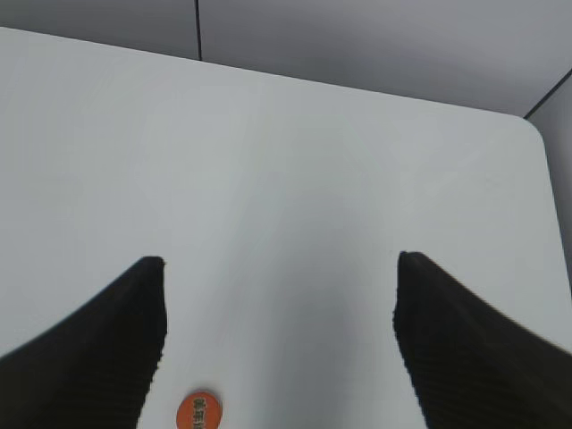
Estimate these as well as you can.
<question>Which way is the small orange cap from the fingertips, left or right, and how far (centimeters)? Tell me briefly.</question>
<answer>Estimate: 5.2 centimeters left.</answer>
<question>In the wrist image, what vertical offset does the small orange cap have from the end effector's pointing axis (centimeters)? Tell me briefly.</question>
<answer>Approximately 16.8 centimeters down.</answer>
